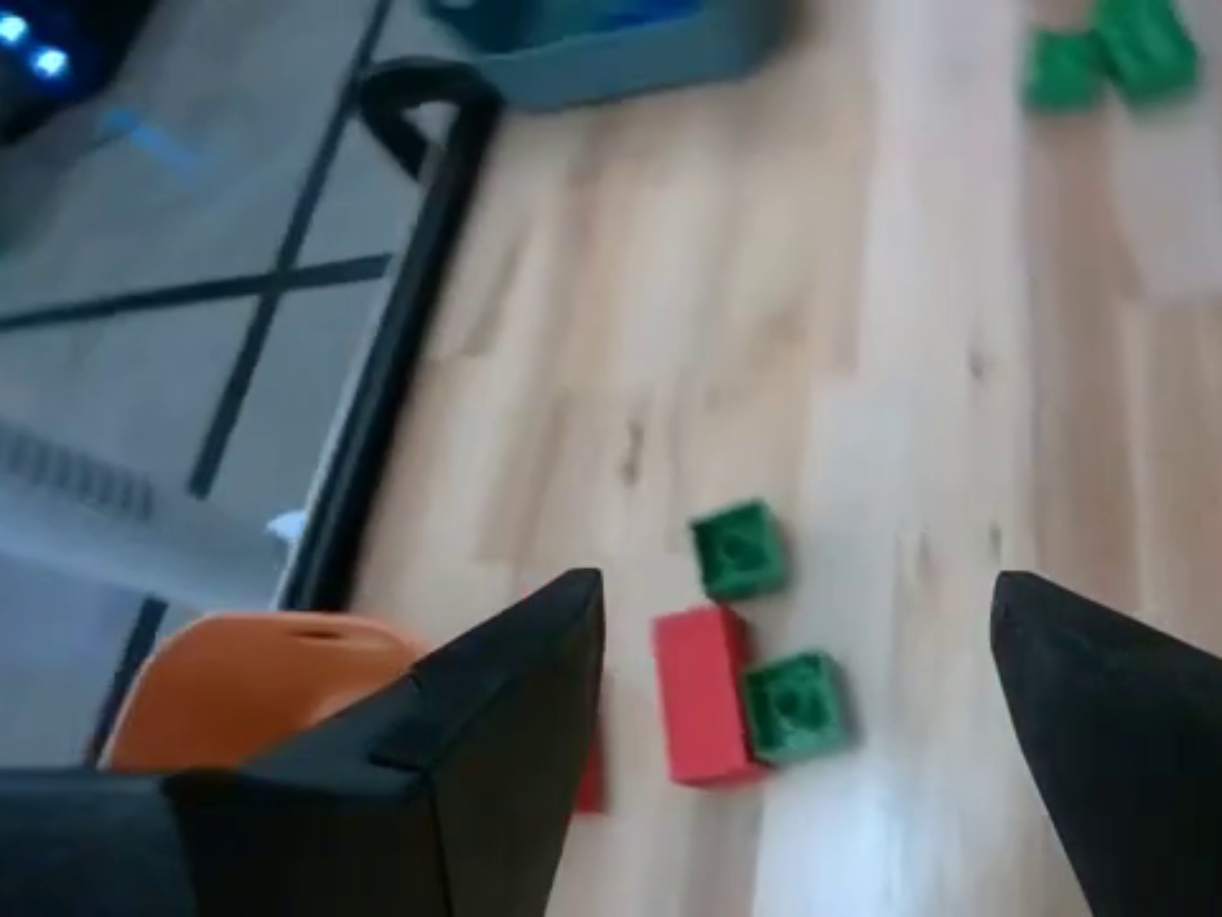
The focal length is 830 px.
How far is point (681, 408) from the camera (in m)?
0.388
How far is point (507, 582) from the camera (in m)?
0.379
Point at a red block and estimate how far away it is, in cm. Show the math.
Location: (701, 638)
Edge pixels: (696, 610), (719, 782)
Apparent size = √((719 - 696)² + (782 - 610)²) = 174 px
Actual size ≈ 6.1 cm
Depth = focal length · actual size / apparent size = 830 · 6.1 / 174 = 29.1 cm
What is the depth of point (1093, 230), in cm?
35.5
